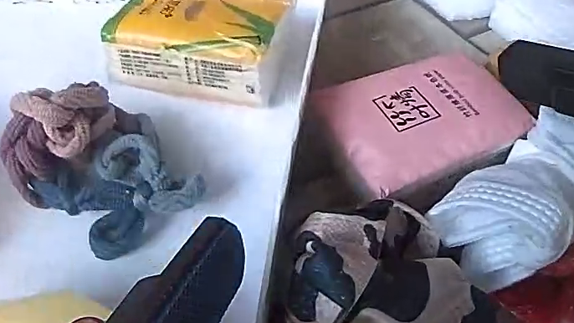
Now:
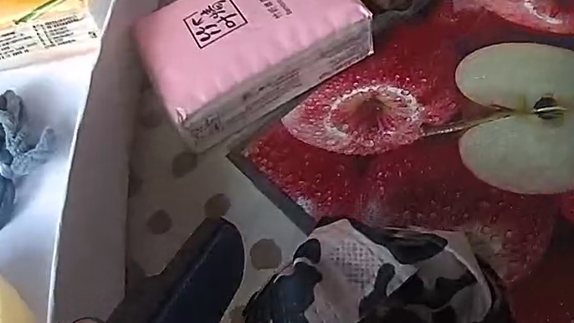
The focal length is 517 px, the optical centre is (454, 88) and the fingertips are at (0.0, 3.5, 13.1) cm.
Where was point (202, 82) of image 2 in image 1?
[406, 164]
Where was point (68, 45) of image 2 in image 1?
[217, 89]
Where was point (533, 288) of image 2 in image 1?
out of view
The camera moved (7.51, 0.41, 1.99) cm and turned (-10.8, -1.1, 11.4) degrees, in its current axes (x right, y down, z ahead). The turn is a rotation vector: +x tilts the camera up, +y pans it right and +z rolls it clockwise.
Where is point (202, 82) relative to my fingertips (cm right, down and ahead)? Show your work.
In image 1: (406, 164)
Lens distortion: too large to triangulate
Depth by eye ≈ 14.0 cm
Right of the camera ≈ -7.4 cm
Down from the camera ≈ -0.2 cm
Offset = (right, down, depth) - fingertips = (-7.4, -0.2, 14.0) - (0.0, 3.5, 13.1) = (-7.4, -3.7, 0.9) cm
If I closed now, would that point be between the fingertips? no
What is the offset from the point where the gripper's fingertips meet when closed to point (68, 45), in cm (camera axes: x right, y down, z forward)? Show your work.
In image 1: (217, 89)
Lens distortion: too large to triangulate
Depth by eye ≈ 16.9 cm
Right of the camera ≈ -15.9 cm
Down from the camera ≈ -1.8 cm
Offset = (right, down, depth) - fingertips = (-15.9, -1.8, 16.9) - (0.0, 3.5, 13.1) = (-15.9, -5.3, 3.8) cm
If I closed now, would that point be between the fingertips? no
